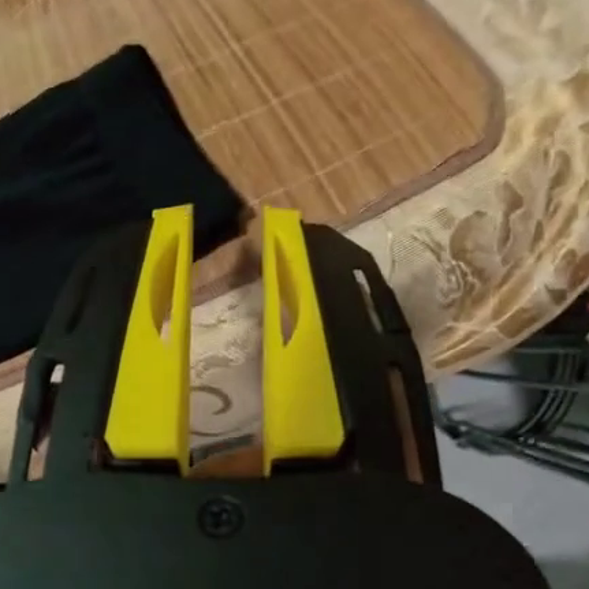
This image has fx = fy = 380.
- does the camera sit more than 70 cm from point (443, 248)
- no
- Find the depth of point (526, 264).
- 35.9 cm
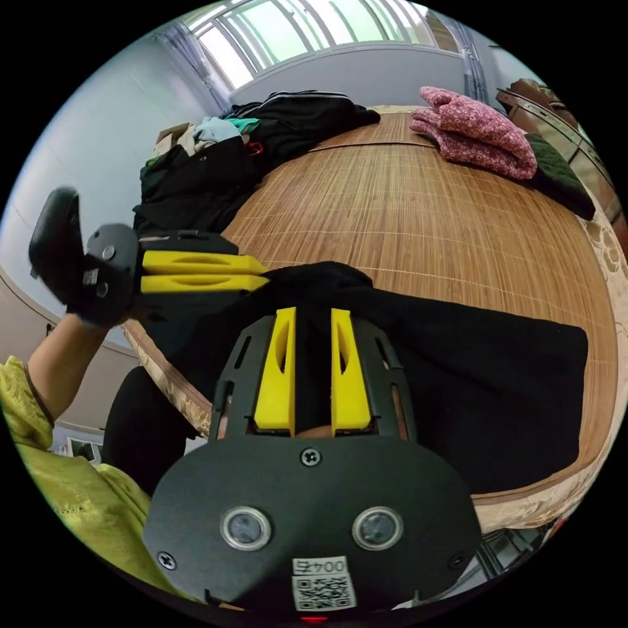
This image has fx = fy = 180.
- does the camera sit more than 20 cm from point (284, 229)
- yes
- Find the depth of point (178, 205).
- 49.6 cm
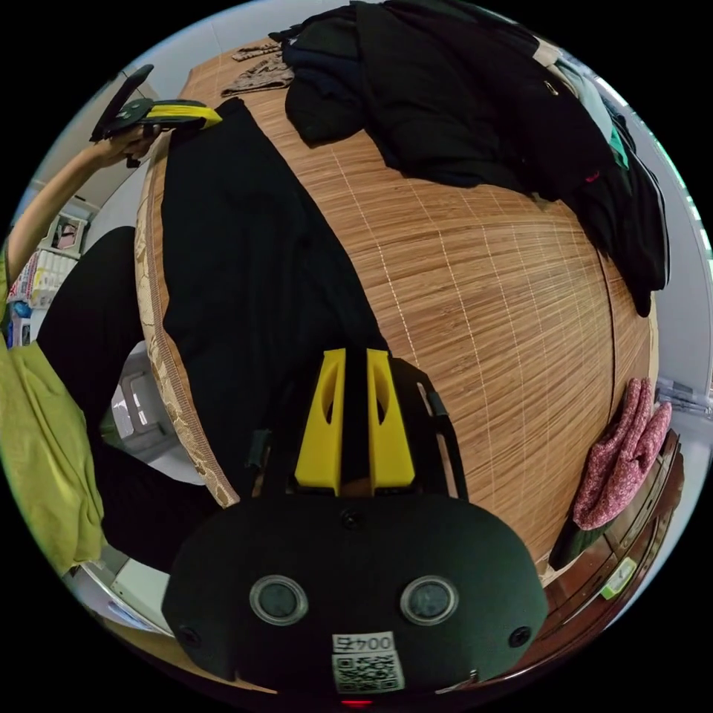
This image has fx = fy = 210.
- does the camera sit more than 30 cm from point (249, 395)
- no
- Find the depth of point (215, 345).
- 21.9 cm
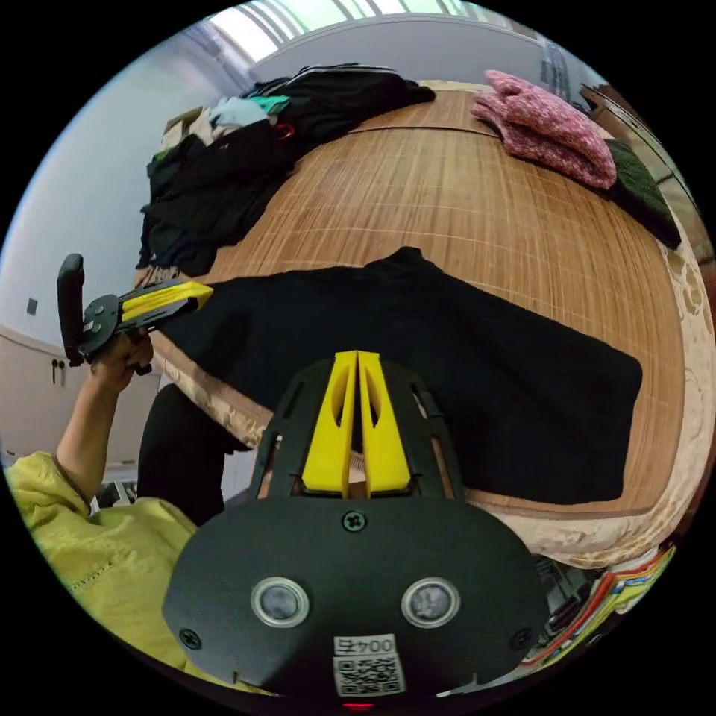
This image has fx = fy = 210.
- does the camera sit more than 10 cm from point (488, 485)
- yes
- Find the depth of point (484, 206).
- 29.8 cm
